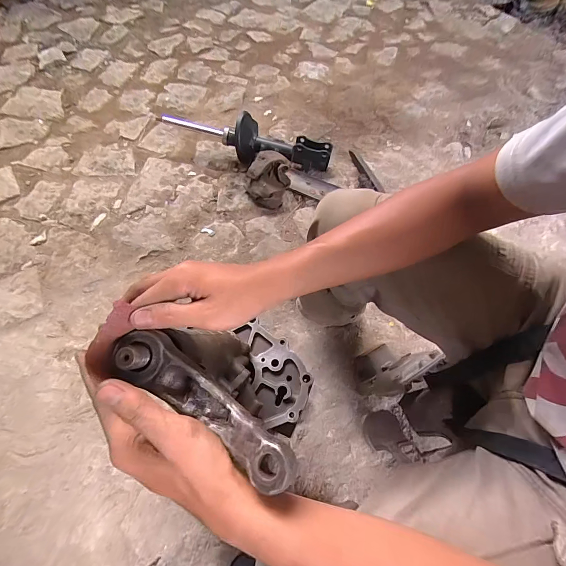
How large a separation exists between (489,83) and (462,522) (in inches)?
64.86

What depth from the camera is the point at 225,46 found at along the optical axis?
1.42 m

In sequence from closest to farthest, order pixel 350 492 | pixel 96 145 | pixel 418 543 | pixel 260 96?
pixel 418 543 < pixel 350 492 < pixel 96 145 < pixel 260 96

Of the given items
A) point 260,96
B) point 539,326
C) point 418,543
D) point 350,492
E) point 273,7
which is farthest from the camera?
point 273,7

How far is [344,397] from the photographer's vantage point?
0.74m

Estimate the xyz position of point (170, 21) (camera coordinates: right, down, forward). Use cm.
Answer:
(-55.3, -128.9, 151.9)

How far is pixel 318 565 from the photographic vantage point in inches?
7.71

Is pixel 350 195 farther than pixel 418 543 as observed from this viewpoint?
Yes

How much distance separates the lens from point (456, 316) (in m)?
0.39

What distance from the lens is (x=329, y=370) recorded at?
0.77 m

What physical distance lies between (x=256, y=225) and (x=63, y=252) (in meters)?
0.60

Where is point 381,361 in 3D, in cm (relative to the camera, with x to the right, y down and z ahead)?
(22.7, 18.0, 71.0)

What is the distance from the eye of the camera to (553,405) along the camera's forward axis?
0.30m

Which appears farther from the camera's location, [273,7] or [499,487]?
[273,7]

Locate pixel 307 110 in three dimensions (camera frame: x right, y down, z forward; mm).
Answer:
(100, -693, 1239)

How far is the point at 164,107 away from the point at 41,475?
1277 mm

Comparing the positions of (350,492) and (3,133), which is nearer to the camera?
(350,492)

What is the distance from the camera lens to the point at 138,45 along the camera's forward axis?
4.646 ft

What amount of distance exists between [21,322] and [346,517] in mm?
974

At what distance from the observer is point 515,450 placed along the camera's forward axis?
1.101 ft

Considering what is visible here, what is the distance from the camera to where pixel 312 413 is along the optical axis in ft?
2.40

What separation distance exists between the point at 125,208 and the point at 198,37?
1031mm

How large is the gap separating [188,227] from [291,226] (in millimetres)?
331
